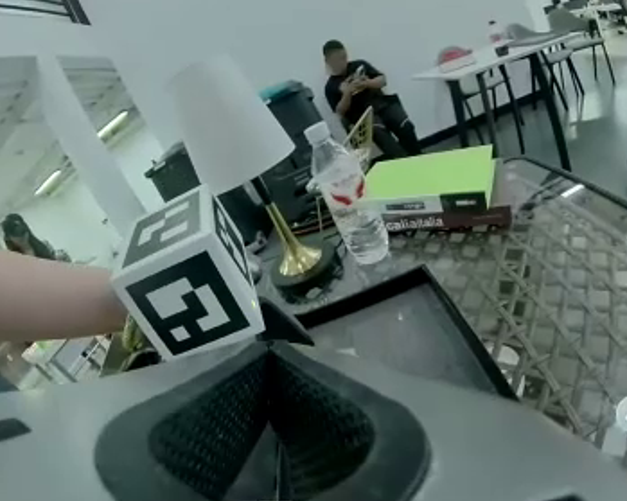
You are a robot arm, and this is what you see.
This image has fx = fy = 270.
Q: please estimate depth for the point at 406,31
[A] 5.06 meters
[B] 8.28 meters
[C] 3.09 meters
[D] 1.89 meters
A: [D]
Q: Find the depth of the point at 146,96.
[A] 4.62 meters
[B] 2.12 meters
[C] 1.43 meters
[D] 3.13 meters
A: [B]
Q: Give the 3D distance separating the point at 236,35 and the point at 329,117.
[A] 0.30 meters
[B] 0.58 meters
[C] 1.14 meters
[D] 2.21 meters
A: [C]
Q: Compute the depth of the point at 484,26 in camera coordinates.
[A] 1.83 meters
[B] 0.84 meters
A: [A]
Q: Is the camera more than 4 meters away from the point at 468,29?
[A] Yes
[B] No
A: [B]
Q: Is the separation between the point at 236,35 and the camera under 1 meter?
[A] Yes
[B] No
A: [B]
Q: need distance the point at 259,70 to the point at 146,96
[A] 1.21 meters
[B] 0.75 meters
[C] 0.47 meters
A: [A]
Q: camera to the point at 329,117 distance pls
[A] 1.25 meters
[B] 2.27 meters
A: [B]
